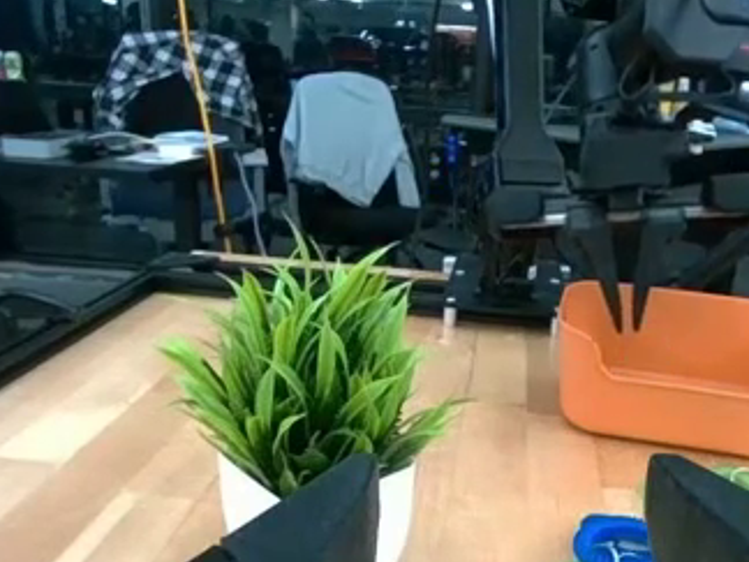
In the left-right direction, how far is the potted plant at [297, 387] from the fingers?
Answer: About 2.8 in left, I think.
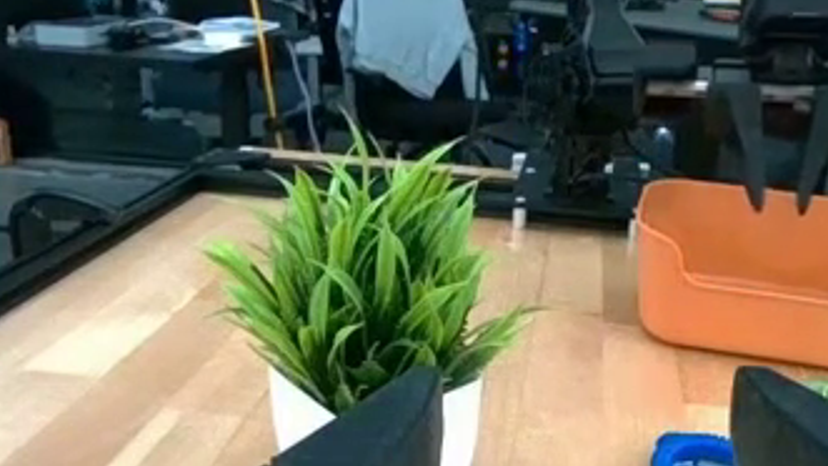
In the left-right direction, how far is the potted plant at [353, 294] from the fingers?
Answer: About 2.8 in left, I think.
